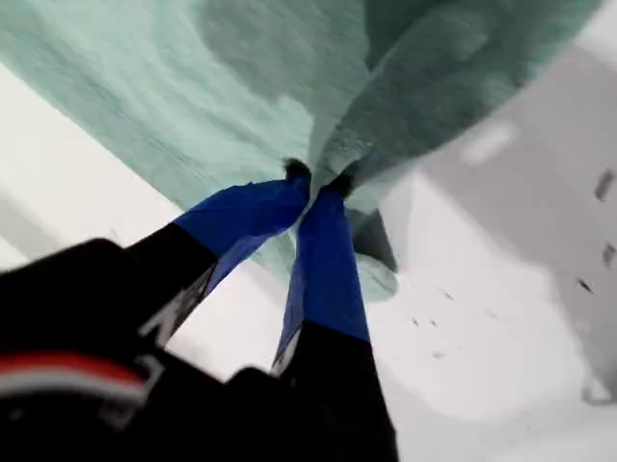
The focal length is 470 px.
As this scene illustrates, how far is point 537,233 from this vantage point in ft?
0.617

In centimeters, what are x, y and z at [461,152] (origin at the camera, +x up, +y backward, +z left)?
(3.0, -17.8, -5.8)

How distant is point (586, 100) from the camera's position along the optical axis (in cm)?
15.3

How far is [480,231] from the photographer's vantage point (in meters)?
0.197

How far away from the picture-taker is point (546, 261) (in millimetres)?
195

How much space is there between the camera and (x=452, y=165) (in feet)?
0.597

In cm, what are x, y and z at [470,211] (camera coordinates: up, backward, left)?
(0.8, -19.2, -6.7)

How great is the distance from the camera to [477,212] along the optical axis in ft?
0.628

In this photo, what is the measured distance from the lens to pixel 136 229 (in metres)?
0.311

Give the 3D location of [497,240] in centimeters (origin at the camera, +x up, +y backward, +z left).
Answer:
(-0.4, -19.6, -7.9)

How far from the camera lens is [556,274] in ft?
0.645

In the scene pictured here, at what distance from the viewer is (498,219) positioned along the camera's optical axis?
0.190 m
